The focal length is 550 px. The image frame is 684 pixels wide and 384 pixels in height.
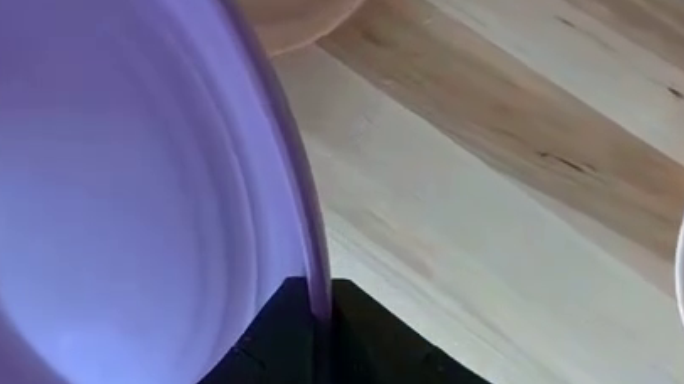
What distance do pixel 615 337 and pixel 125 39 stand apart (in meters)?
0.235

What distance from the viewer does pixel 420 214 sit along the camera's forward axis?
274 mm

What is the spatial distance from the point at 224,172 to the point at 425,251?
0.599ft

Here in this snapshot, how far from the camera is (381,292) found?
0.995 ft

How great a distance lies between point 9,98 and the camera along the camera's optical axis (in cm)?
14.2

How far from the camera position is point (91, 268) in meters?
0.148

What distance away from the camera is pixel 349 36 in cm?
25.6

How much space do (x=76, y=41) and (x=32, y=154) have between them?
42 millimetres

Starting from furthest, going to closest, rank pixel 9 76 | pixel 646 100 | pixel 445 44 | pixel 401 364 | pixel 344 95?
pixel 344 95 → pixel 445 44 → pixel 646 100 → pixel 9 76 → pixel 401 364

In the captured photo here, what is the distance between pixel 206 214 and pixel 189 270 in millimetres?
18

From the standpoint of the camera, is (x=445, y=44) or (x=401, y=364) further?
(x=445, y=44)

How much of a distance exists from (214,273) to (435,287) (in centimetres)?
17.9

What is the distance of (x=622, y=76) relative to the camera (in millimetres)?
213

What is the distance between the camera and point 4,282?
0.545ft

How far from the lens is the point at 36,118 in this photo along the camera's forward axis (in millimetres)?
140

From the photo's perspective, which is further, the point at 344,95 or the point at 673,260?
the point at 344,95

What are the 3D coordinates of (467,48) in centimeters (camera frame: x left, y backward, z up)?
(-5.1, -23.4, 5.9)

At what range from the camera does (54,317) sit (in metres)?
0.161

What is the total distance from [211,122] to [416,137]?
0.160 metres

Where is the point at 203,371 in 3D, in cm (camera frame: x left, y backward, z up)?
(3.6, -13.6, -4.6)

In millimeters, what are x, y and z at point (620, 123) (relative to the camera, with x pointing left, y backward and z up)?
(-103, -219, 25)

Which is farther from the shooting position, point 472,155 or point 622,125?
point 472,155

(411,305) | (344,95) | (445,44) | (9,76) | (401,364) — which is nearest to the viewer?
(401,364)
